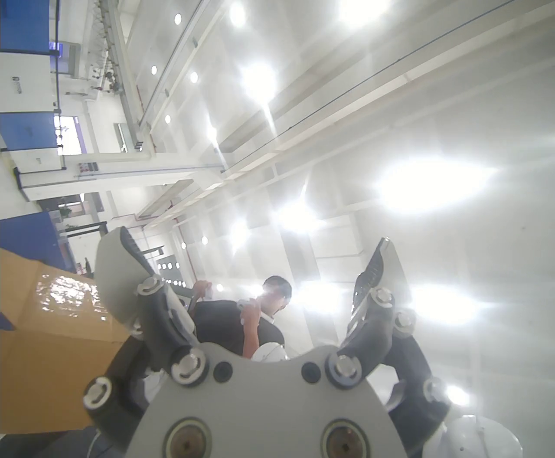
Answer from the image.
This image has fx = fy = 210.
Estimate the camera's range to point (242, 149). Answer in meters.
Relative to the camera, point (242, 149) sits at a depth of 7.34 m.
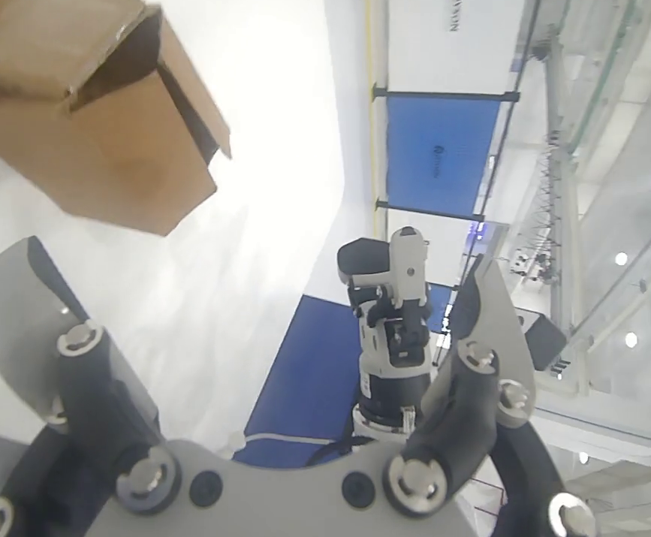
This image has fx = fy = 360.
Estimate the camera's range to point (431, 168). Answer in meters.
Relative to the camera, point (431, 168) sits at a depth of 3.71 m.
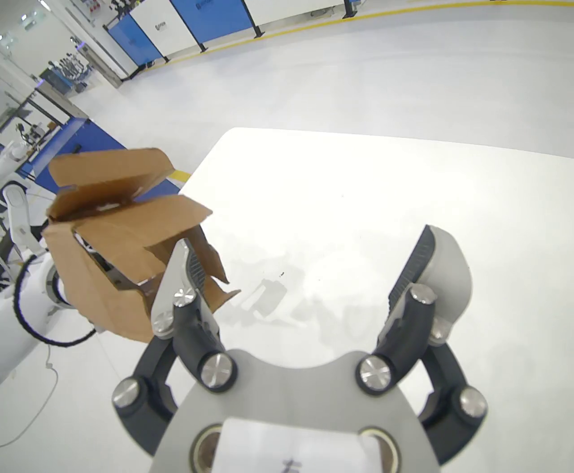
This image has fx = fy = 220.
Estimate the camera's range to point (354, 428). Answer in meters.
Relative to the camera, point (354, 428) sits at a depth of 0.05 m.
